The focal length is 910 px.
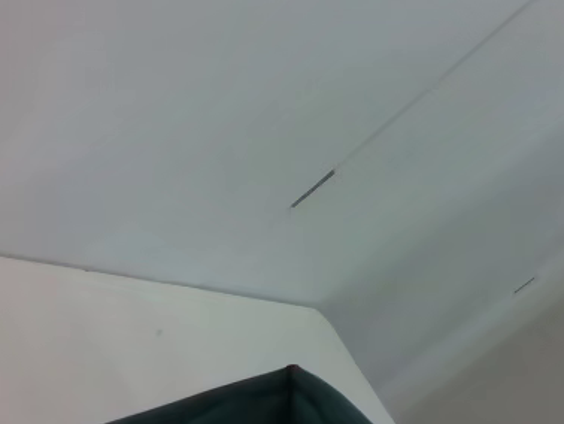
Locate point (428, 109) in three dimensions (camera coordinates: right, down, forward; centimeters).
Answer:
(10.6, -7.4, 65.4)

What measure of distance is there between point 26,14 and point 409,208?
0.47 m

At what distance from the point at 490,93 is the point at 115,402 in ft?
1.17

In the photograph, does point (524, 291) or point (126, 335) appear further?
point (524, 291)

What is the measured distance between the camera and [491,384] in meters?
1.46

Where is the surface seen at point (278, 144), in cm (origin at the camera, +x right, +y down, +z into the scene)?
(-0.2, -4.3, 58.4)

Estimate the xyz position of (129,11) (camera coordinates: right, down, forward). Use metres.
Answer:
(-0.068, -0.090, 0.420)

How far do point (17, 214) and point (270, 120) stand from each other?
0.16 m

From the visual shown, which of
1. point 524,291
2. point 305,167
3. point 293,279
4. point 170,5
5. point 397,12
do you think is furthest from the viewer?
point 524,291

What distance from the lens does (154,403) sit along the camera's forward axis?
550 mm

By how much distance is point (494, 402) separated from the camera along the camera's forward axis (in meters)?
1.46

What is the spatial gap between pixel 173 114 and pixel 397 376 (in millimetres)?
875

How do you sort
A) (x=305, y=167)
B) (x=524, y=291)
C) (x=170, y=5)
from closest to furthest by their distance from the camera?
(x=170, y=5) → (x=305, y=167) → (x=524, y=291)

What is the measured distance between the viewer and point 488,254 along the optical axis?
3.392ft

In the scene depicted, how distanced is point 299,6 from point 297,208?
0.23 metres

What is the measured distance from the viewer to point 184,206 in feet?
1.94

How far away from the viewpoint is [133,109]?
48.1 cm

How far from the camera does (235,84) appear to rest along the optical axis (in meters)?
0.51

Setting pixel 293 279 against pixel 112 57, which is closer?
pixel 112 57

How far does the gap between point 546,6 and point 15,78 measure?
0.36 m

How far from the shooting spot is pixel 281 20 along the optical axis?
48.0 centimetres

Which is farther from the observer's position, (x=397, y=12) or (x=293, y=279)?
(x=293, y=279)

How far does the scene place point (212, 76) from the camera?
491 millimetres
